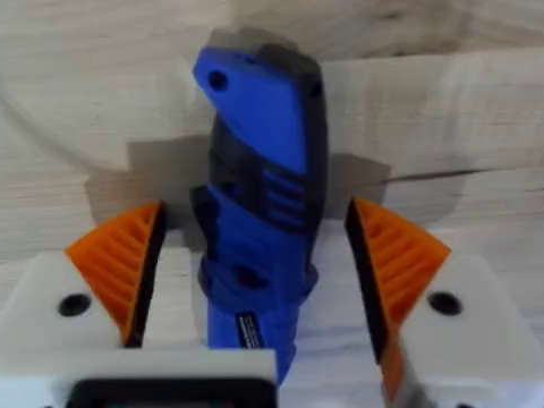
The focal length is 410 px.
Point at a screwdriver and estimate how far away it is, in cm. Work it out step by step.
Location: (260, 204)
Opposite edges: (192, 211), (323, 213)
Size in pixels = √((323 - 192)² + (213 - 211)²) = 131 px
True size ≈ 5.3 cm
Distance = focal length × true size / size in pixels = 410 × 5.3 / 131 = 16.6 cm
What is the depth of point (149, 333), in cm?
25.4
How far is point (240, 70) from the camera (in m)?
0.13
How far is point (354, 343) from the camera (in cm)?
27.3
